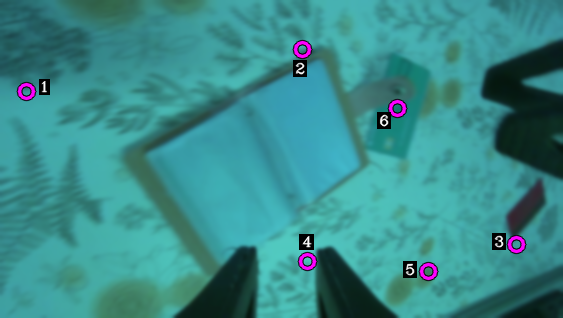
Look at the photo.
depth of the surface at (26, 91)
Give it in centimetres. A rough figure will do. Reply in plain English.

Somewhere near 15 centimeters.

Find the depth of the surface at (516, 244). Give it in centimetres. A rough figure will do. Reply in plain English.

That's 40 centimeters.

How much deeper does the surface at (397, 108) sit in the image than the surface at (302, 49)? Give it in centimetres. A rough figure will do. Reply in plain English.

It's 5 centimeters farther away.

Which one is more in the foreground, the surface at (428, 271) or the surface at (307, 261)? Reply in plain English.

Looks like the surface at (307, 261).

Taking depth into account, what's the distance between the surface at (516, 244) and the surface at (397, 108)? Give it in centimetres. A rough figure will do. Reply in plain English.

Straight line: 31 centimeters.

